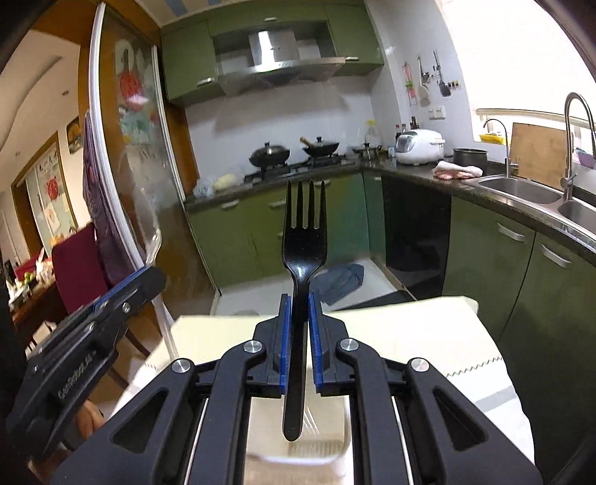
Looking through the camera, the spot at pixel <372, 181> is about 142 centimeters away.
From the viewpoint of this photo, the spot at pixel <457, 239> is 76 centimeters away.
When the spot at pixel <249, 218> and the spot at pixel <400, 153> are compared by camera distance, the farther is the spot at pixel <249, 218>.
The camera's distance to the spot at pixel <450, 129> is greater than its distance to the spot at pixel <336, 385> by 106 centimeters.
